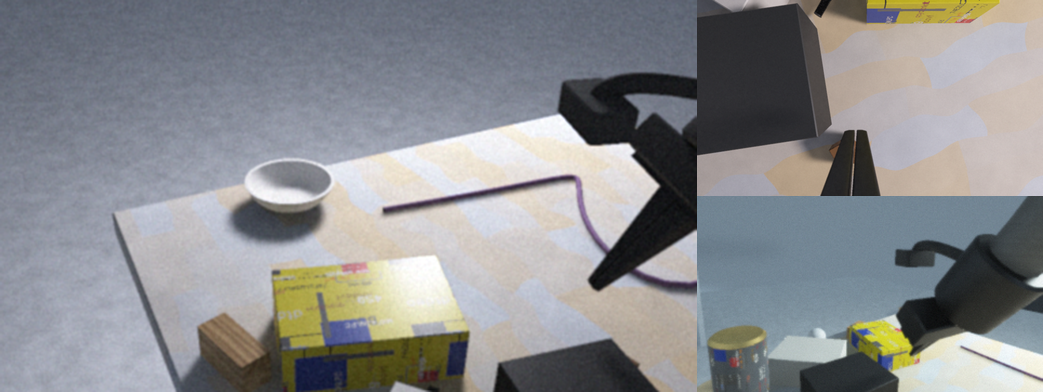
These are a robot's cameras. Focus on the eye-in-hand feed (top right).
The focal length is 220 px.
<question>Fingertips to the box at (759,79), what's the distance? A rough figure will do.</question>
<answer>~0.08 metres</answer>
